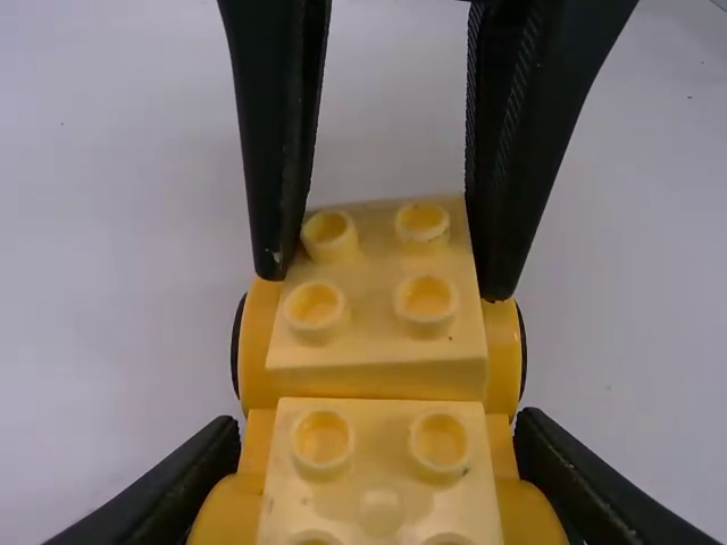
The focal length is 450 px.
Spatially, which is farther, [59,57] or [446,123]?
[59,57]

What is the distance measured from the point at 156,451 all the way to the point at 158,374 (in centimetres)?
2.0

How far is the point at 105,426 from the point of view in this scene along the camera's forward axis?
105 millimetres

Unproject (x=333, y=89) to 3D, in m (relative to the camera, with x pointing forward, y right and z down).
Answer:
(0.208, -0.019, -0.088)

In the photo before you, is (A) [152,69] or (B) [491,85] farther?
(A) [152,69]

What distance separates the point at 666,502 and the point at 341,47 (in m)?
0.236

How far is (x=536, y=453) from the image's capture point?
0.080 meters

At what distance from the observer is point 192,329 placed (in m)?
0.122

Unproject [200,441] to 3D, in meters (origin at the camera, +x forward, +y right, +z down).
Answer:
(0.078, -0.031, 0.029)

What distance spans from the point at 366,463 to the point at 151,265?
0.105 metres

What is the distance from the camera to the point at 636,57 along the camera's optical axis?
237 mm

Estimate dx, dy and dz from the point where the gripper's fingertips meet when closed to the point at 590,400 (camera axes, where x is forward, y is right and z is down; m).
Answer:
(0.017, 0.055, -0.003)

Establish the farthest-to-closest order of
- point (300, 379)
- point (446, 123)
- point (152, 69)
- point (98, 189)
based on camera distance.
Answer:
1. point (152, 69)
2. point (446, 123)
3. point (98, 189)
4. point (300, 379)

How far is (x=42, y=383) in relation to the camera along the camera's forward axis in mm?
111

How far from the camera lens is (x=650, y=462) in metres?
0.103

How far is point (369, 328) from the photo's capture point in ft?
0.228

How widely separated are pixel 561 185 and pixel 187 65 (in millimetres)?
186

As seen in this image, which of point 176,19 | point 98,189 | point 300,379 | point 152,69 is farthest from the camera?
point 176,19

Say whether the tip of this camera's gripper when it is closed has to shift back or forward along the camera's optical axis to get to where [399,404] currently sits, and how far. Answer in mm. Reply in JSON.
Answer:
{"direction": "back", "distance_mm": 26}

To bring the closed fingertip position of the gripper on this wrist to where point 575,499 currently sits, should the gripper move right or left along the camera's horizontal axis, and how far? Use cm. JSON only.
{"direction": "right", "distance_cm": 3.0}

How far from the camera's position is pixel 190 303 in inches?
5.03

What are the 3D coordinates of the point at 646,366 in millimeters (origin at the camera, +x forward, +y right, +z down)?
(119, 74, 24)

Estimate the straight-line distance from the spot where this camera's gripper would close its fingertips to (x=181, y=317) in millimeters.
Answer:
67

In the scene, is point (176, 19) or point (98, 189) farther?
point (176, 19)

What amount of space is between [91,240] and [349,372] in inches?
4.66

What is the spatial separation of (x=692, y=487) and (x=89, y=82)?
0.890ft

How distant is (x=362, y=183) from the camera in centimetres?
16.4
